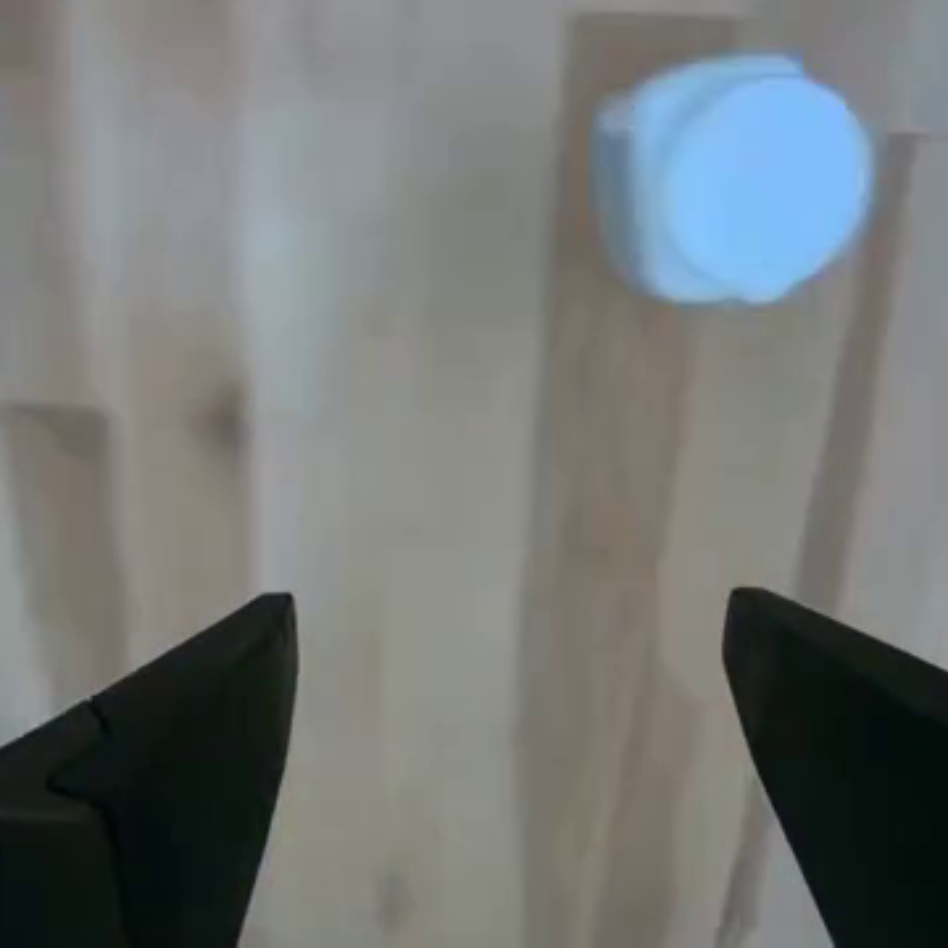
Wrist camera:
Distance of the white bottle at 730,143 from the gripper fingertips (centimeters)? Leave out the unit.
11

